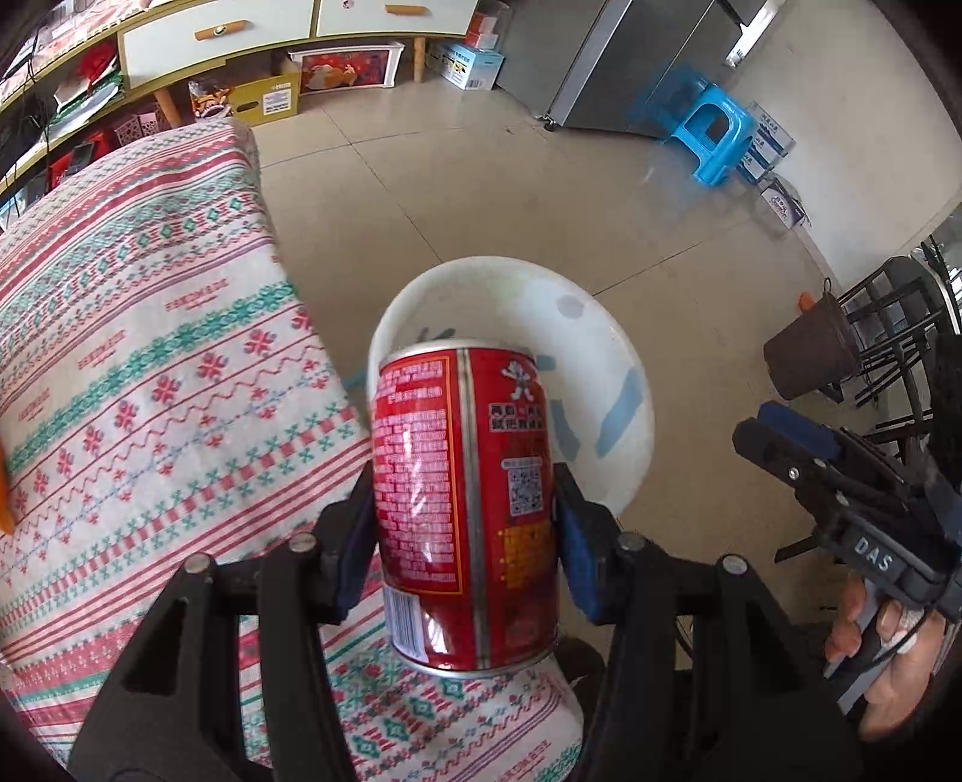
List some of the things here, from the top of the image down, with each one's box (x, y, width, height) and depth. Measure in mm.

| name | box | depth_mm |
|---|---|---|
| blue plastic stool | [672, 84, 86, 102] | 1177 |
| white bowl | [366, 256, 288, 260] | 282 |

